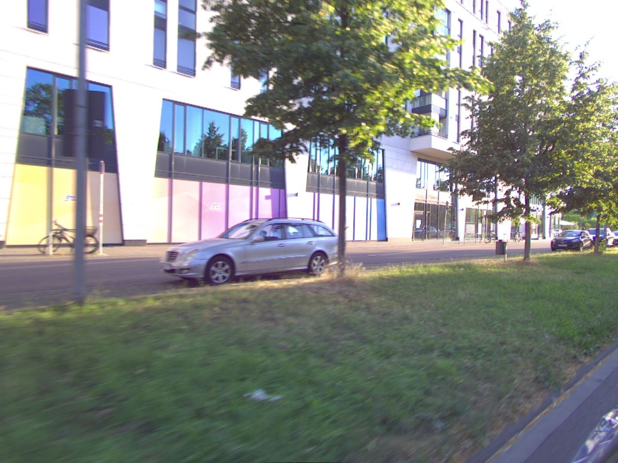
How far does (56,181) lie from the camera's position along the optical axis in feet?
51.6

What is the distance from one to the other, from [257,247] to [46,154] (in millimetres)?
12041

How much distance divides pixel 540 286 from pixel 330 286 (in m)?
5.05

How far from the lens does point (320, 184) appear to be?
25.3 meters

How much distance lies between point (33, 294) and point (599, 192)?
22.8 metres

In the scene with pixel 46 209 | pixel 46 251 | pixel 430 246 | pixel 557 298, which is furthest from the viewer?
pixel 430 246

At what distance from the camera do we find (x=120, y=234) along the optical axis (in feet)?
57.0

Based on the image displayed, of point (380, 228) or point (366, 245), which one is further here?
point (380, 228)

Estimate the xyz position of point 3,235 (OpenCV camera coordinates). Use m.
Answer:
(-11.61, 0.15, 14.52)

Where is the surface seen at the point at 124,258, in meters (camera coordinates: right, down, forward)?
(-6.18, 0.88, 12.85)

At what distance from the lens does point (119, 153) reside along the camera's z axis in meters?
17.1

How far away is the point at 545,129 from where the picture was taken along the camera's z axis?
42.4ft

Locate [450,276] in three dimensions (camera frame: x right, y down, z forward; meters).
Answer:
(3.47, 1.06, 9.43)

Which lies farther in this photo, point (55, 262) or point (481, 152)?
point (481, 152)

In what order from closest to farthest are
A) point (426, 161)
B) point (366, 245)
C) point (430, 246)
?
1. point (366, 245)
2. point (430, 246)
3. point (426, 161)

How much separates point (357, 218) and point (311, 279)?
64.4 ft

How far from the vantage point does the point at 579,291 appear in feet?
25.8

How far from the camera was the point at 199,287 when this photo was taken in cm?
737

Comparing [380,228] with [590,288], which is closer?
[590,288]

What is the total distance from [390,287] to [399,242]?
20.2 meters

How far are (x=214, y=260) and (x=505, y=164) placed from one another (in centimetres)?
1027

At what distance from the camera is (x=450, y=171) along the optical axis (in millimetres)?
15524

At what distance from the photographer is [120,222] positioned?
56.8 ft
